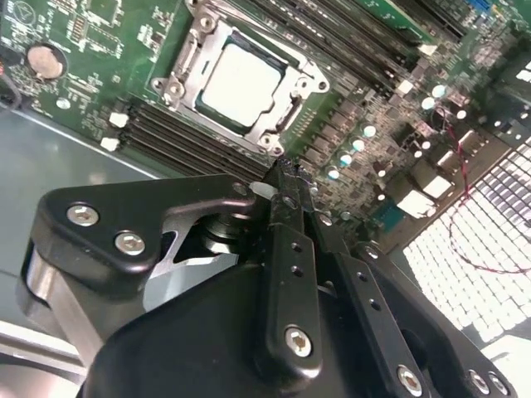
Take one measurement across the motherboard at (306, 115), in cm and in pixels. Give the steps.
Physical span ≈ 30.7 cm
Opposite edges: (41, 115), (481, 115)
Span in pixels = 481 - 41 = 440 px
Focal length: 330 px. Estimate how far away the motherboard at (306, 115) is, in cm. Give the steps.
Depth = focal length × physical span / span in pixels = 330 × 30.7 / 440 = 23.0 cm
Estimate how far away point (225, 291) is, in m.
0.075
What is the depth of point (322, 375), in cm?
6.5
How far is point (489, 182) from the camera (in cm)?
21.0
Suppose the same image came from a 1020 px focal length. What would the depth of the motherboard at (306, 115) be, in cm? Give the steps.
Depth = focal length × physical span / span in pixels = 1020 × 30.7 / 440 = 71.2 cm
